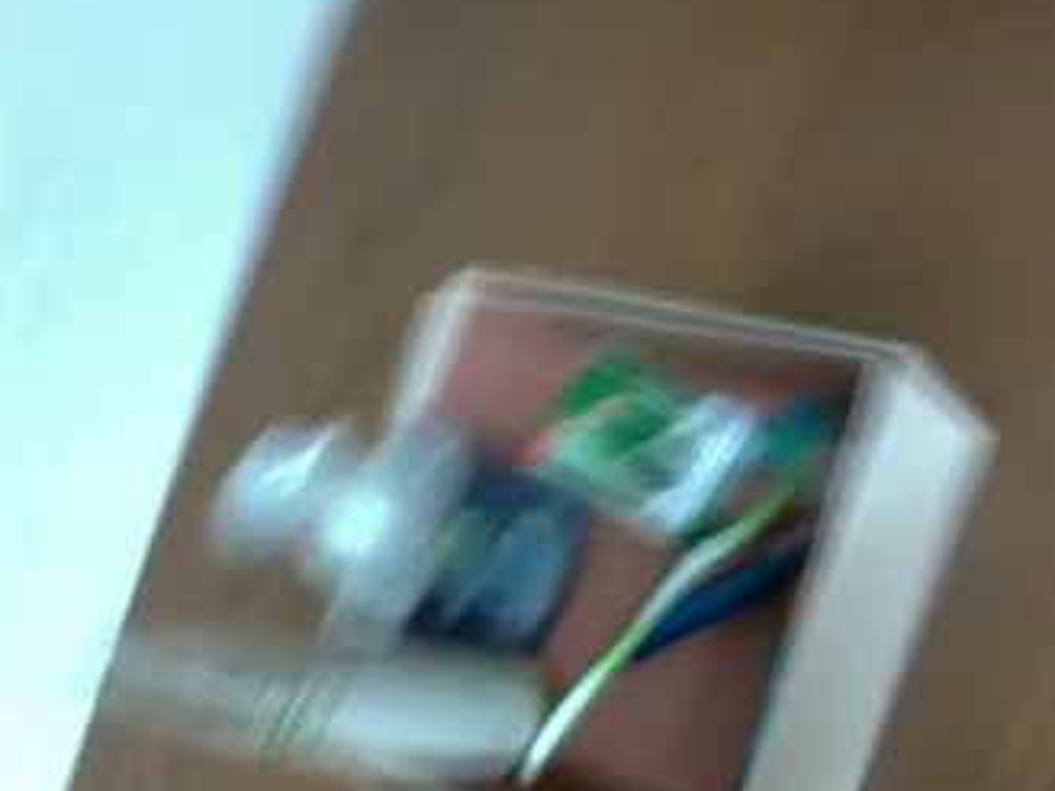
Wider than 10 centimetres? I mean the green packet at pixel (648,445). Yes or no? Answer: No.
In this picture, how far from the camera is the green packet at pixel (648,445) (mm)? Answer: Roughly 414 millimetres.
